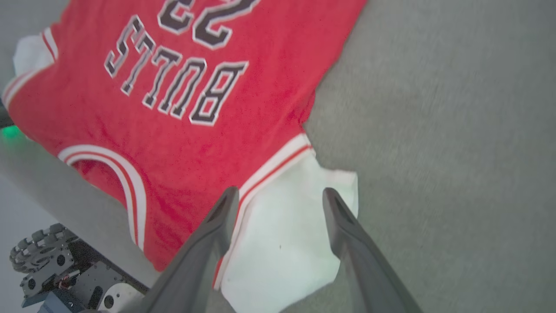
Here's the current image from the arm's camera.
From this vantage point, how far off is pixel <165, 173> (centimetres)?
Roughly 20.1 centimetres.
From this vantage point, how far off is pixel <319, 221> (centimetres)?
Roughly 17.2 centimetres.
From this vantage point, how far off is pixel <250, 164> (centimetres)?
Roughly 18.7 centimetres.
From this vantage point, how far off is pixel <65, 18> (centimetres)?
Roughly 25.1 centimetres.
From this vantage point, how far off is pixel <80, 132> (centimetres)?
Roughly 22.2 centimetres.
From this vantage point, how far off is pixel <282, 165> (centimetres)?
Roughly 17.6 centimetres.
